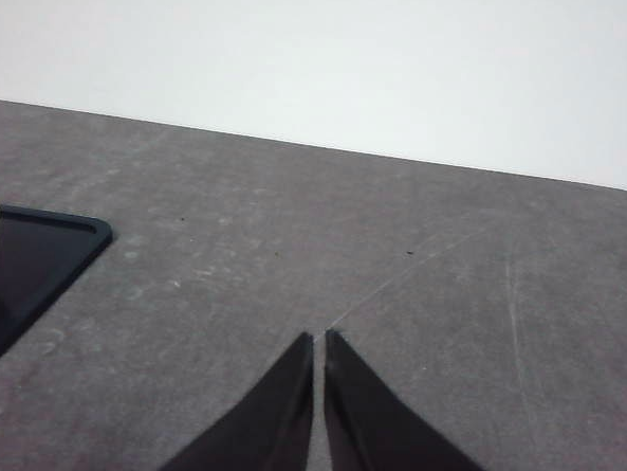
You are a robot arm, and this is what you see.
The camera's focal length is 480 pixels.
Comparing how far the spot at pixel <441, 355> and the spot at pixel <548, 4> are from the camera, the farther is the spot at pixel <548, 4>.
The direct distance between the spot at pixel <96, 403> and the spot at pixel <56, 15> works out to 61 cm.
The straight-line distance between the spot at pixel <225, 464> and the spot at pixel <152, 228> is 41 cm.
The estimated distance from the spot at pixel <67, 424> to the spot at pixel <441, 355> is 24 cm.
The front-to-back separation from the spot at pixel <96, 403> back to the spot at pixel <152, 228> is 18 cm.
The spot at pixel <225, 464> is at a depth of 7 cm.
The distance from the camera to the spot at pixel <67, 424> is 26 cm.
The depth of the spot at pixel <56, 15> is 67 cm.
